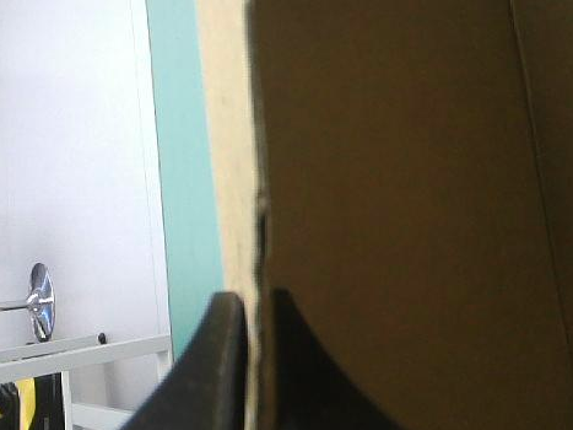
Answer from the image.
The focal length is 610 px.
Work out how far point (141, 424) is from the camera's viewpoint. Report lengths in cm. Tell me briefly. It's about 7.4 centimetres away.
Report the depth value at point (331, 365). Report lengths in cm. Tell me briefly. Its depth is about 9.0 centimetres.
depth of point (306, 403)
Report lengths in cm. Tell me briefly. 8.0 centimetres from the camera.
